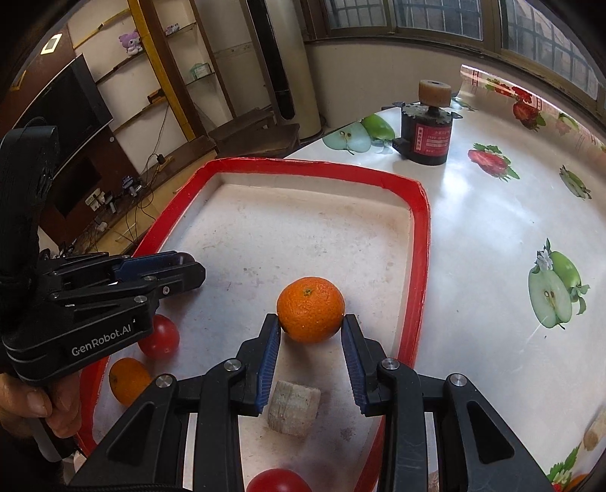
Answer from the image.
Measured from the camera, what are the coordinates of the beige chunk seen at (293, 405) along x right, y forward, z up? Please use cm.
(-0.7, 9.5, -6.9)
